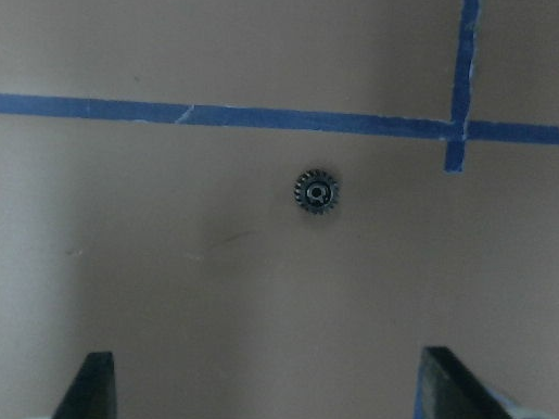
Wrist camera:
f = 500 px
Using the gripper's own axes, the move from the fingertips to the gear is 3.4 cm right, 4.1 cm up and 10.2 cm forward.
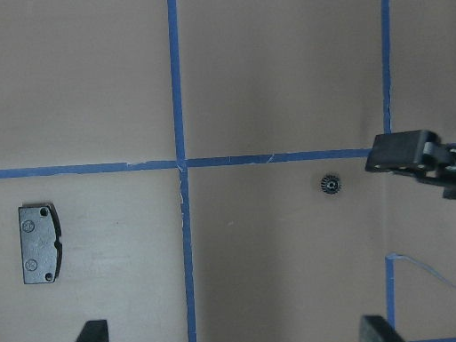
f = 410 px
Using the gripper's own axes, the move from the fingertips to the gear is 13.7 cm right, 1.8 cm up and 32.2 cm forward.
